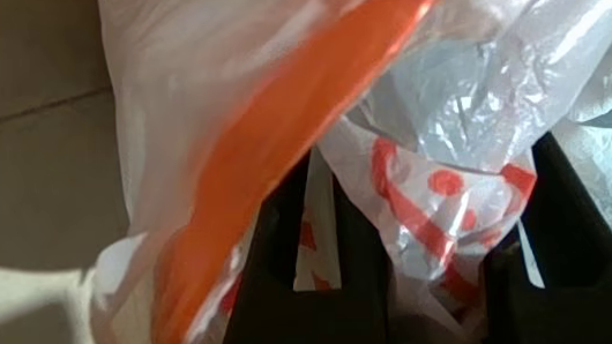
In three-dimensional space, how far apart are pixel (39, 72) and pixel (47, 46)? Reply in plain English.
Pixel (39, 72) and pixel (47, 46) sit about 1.3cm from each other.
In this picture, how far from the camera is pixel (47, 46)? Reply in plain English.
Seen from the camera, pixel (47, 46) lies at a depth of 37.0cm.
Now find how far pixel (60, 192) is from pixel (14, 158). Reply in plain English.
The actual distance between pixel (14, 158) and pixel (60, 192) is close to 3.1cm.
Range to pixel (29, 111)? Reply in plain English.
Seen from the camera, pixel (29, 111) lies at a depth of 37.7cm.
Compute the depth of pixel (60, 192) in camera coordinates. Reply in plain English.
From where the picture was taken, pixel (60, 192) is about 40.2cm away.
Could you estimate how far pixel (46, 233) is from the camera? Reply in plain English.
The distance from the camera to pixel (46, 233) is 40.8cm.
